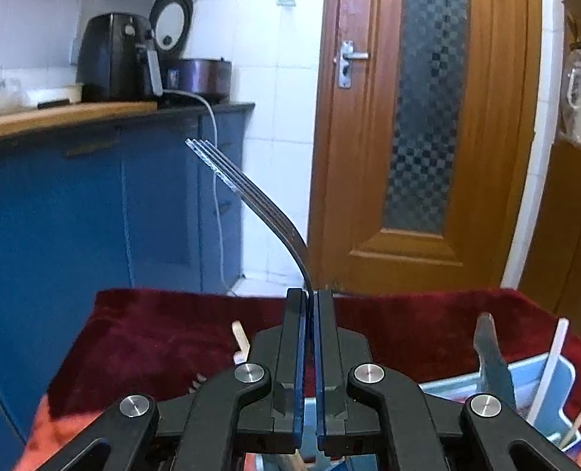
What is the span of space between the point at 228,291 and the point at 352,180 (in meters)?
0.693

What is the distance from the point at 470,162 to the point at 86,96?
1353mm

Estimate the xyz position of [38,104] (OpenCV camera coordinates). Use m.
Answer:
(-0.623, -0.301, 0.711)

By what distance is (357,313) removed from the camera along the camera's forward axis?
17.24 inches

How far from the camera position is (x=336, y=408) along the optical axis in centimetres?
7.3

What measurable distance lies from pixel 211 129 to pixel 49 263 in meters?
0.722

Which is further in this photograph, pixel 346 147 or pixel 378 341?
pixel 346 147

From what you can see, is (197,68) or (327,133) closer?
(197,68)

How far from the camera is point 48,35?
89.0 centimetres

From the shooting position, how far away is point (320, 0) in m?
1.211

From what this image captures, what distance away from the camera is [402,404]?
0.069 meters

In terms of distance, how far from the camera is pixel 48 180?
560 mm

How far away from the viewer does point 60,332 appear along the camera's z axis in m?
0.628

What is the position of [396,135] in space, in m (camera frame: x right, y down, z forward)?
(0.400, -0.376, 1.325)

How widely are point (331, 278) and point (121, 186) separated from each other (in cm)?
101.4

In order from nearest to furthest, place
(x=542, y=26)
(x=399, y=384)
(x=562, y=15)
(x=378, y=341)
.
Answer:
(x=399, y=384)
(x=378, y=341)
(x=562, y=15)
(x=542, y=26)

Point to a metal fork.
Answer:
[255, 200]

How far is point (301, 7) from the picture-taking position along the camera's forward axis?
1239mm
